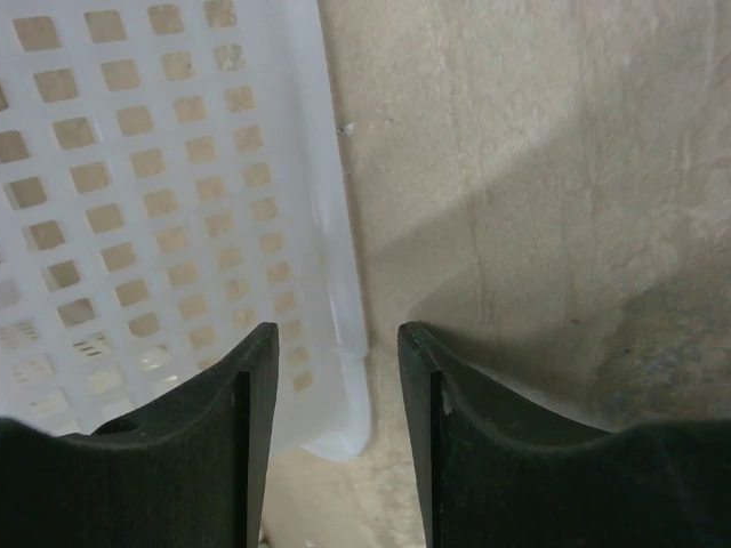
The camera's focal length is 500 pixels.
> Let me know how far beyond pixel (551, 215) pixel (139, 303) sits along the viewing direction. Measure in cm.
2.5
> How far back from the lens is pixel (184, 30)? Measure in cm.
13.0
> Please identify which of pixel (200, 393) and pixel (230, 338) is nearest the camera.
pixel (200, 393)
